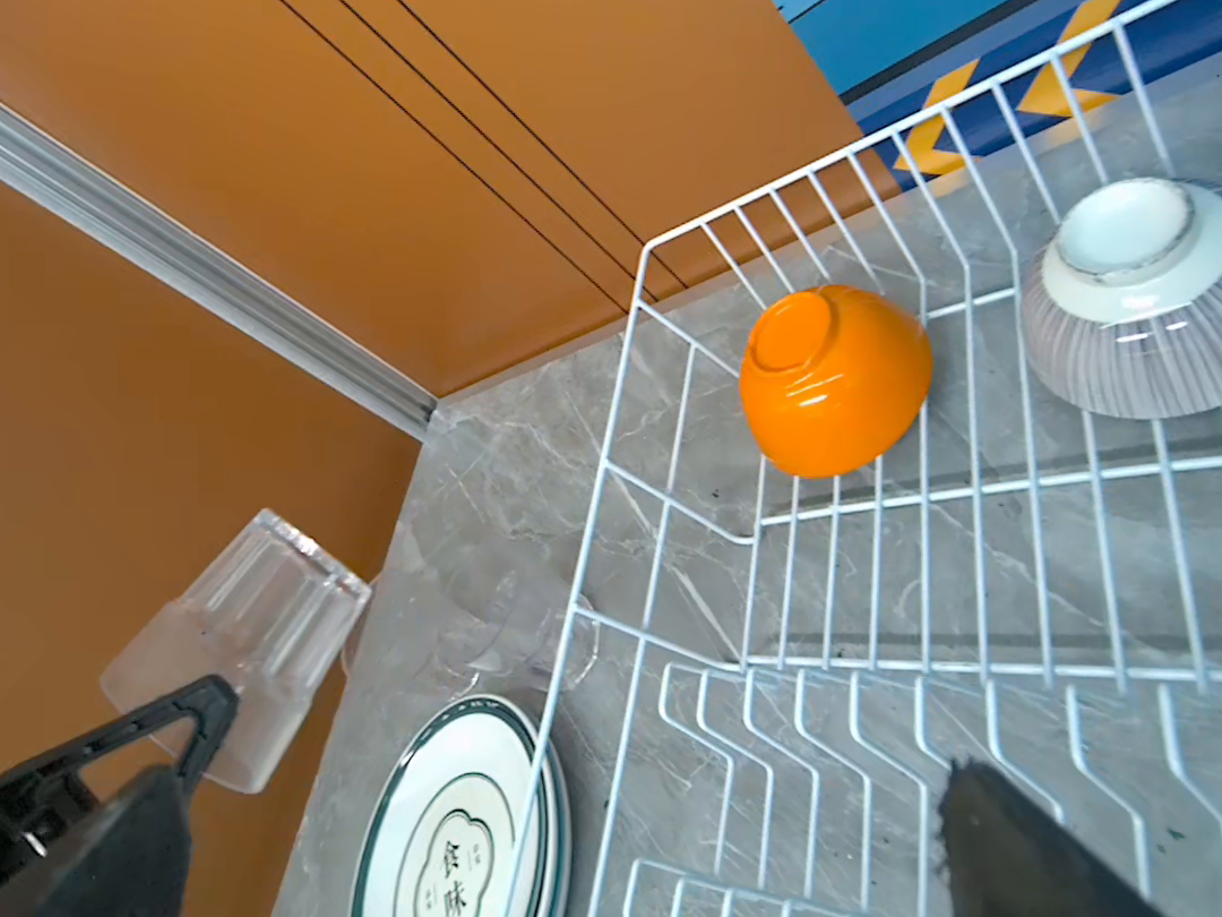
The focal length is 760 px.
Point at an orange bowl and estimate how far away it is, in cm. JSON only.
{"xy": [835, 380], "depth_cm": 41.6}
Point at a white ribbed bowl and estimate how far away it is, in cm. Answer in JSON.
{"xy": [1172, 299], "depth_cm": 31.1}
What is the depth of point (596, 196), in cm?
64.7
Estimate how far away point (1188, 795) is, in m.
0.287
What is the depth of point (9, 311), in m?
0.699
